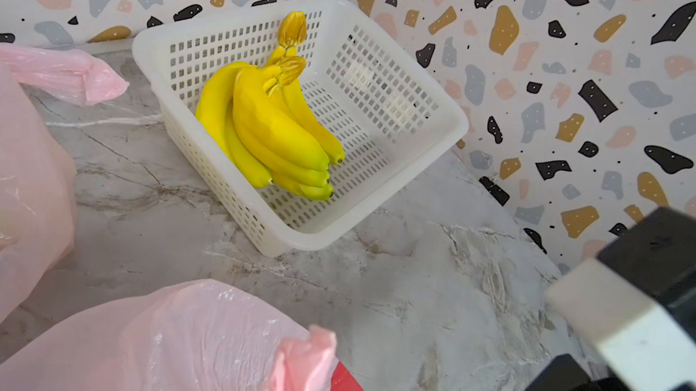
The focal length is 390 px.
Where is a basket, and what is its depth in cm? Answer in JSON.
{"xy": [379, 79], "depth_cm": 55.6}
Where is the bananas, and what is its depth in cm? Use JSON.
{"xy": [271, 128], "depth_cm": 37.6}
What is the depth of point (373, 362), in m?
0.398
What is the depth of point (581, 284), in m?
0.133
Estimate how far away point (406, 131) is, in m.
0.551
